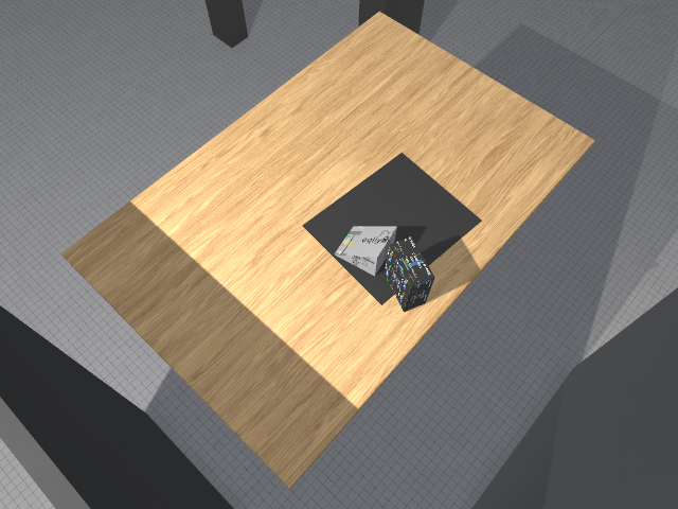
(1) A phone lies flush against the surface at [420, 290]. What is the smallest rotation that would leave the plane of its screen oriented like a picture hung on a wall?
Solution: Around 0 degrees
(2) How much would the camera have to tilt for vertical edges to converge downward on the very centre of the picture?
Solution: Around 28 degrees
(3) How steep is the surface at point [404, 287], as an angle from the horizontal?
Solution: Around 90 degrees
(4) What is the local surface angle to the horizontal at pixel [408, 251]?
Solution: Around 0 degrees
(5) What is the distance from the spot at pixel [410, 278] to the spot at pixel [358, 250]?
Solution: Around 13.6 cm
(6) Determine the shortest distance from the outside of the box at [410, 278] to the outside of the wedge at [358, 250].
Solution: Around 1.2 cm
